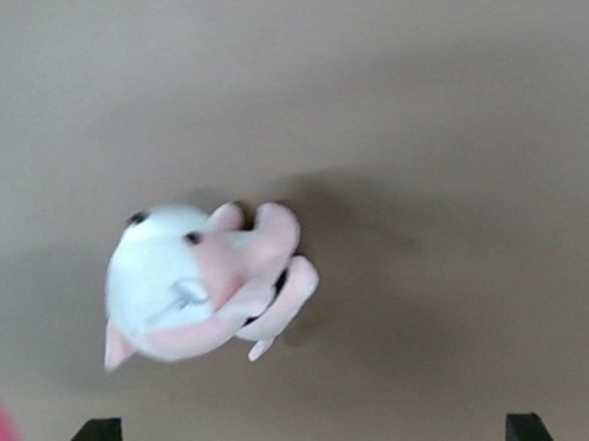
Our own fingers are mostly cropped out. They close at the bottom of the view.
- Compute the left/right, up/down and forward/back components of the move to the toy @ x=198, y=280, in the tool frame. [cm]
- 9.8 cm to the left, then 3.7 cm down, then 29.0 cm forward
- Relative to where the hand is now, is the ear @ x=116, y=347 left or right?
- left
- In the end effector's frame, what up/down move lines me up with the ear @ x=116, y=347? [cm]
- 10.2 cm down
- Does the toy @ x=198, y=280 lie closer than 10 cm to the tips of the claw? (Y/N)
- N
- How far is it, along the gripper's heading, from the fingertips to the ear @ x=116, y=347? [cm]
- approx. 33.3 cm
